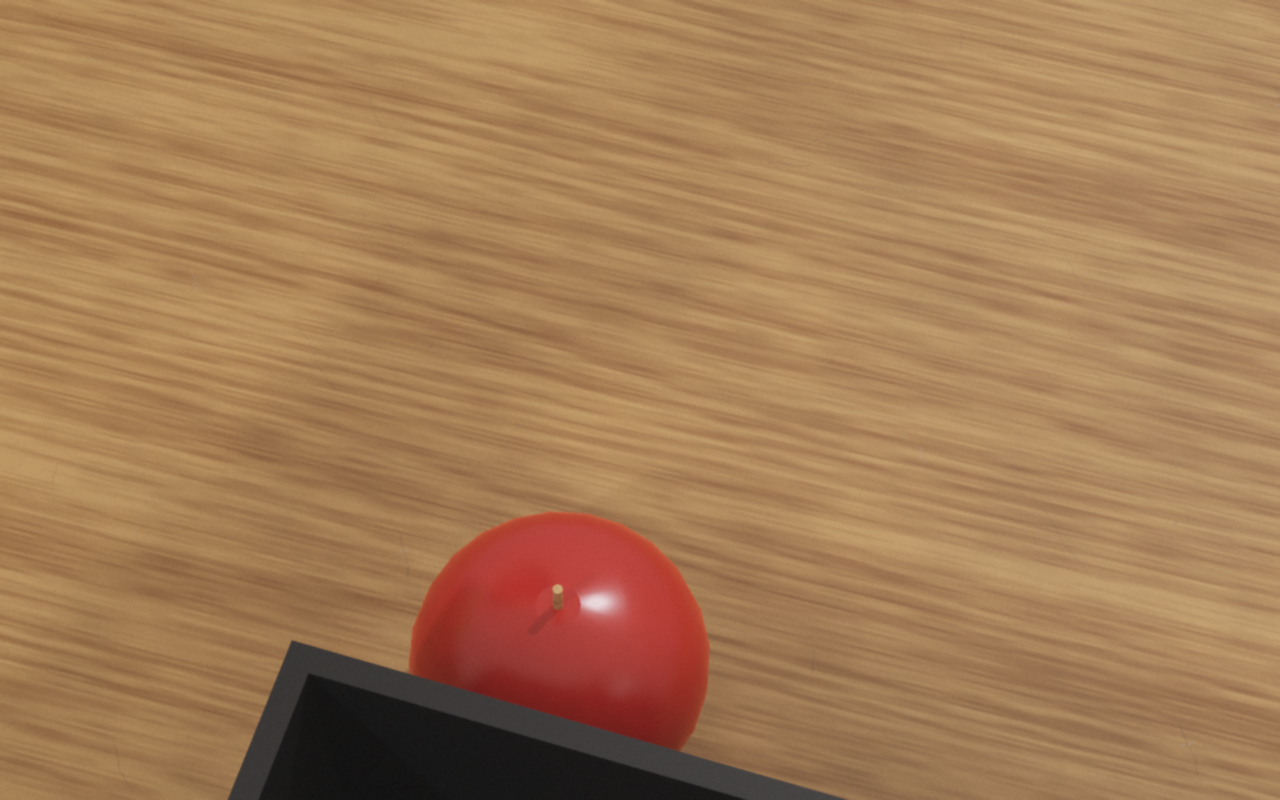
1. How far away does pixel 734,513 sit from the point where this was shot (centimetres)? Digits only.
67.1
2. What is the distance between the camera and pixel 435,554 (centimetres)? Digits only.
66.2
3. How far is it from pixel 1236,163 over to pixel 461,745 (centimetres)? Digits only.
35.4
